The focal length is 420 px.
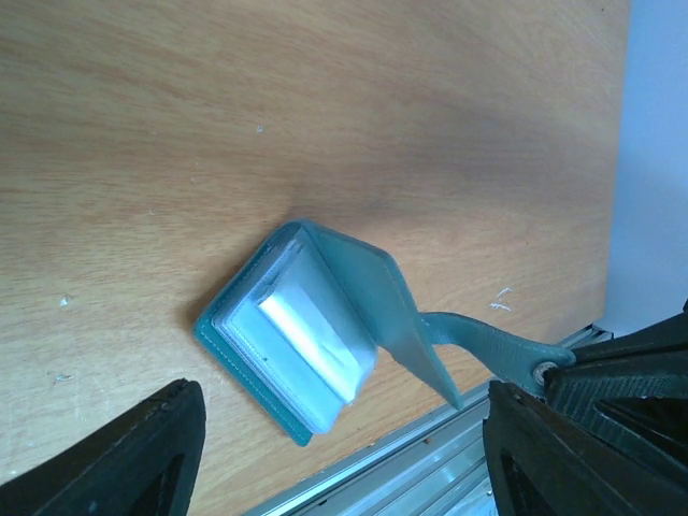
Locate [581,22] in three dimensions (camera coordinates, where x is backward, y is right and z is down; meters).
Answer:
(-0.492, 0.284, -0.275)

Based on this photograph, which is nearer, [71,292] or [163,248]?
[71,292]

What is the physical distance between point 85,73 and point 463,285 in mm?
300

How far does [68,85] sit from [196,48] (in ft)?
0.181

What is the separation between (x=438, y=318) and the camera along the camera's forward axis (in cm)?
18.3

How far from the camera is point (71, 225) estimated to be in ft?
0.513

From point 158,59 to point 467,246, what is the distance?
26.9cm

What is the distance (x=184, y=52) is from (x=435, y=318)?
158 mm

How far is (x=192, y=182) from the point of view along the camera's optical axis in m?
0.187

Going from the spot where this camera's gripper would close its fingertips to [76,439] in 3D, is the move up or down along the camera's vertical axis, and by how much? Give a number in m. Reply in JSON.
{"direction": "down", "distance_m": 0.039}

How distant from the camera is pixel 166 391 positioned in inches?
3.32

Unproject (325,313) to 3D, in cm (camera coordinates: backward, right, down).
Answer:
(-21.8, -0.8, 3.0)

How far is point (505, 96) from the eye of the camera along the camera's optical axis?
379mm

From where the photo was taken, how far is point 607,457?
0.062 metres

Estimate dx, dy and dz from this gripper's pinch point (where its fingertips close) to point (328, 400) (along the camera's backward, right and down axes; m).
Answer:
(-0.131, -0.007, 0.045)

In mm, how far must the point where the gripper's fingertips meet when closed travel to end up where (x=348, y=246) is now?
92

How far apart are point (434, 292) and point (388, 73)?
16.4 cm

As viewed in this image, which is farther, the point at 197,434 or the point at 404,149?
the point at 404,149

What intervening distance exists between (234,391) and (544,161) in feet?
1.316

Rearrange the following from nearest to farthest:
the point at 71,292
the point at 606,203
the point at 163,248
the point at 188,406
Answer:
1. the point at 188,406
2. the point at 71,292
3. the point at 163,248
4. the point at 606,203

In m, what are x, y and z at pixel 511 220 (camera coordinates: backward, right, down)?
(-0.409, 0.166, -0.033)

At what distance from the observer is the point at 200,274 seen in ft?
0.635

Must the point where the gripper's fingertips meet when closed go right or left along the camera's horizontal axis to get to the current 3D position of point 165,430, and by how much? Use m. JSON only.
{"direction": "left", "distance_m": 0.033}

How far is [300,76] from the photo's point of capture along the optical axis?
8.74 inches

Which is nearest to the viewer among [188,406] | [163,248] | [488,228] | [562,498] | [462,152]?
[562,498]

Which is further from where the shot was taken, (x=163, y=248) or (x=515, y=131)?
(x=515, y=131)

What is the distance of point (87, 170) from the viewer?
0.158m
